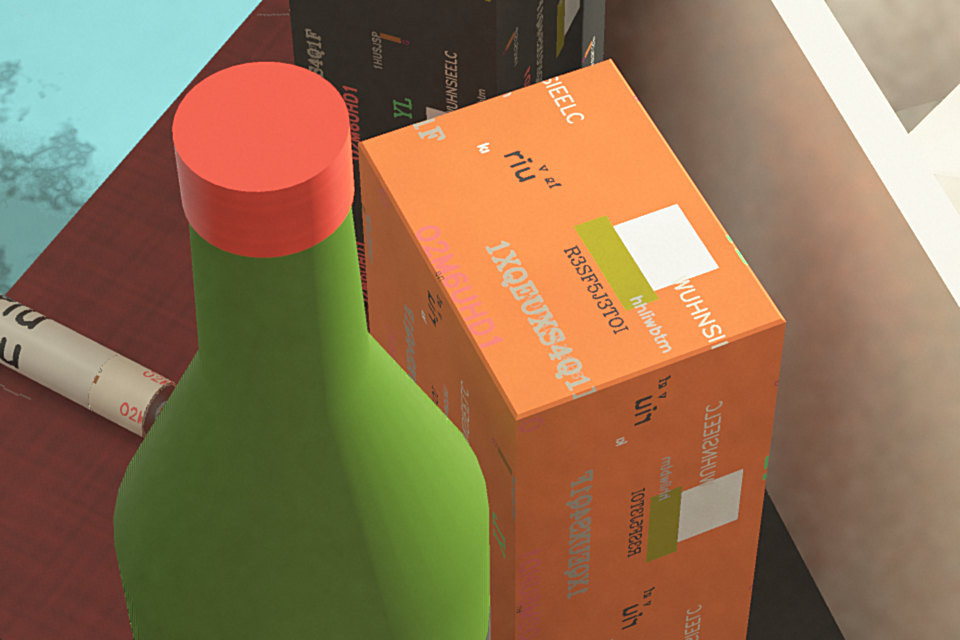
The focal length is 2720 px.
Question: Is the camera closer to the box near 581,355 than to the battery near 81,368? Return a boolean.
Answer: True

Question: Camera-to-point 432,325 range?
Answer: 63.6 cm

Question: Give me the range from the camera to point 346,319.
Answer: 49.0 cm

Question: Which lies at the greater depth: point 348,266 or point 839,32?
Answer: Point 839,32

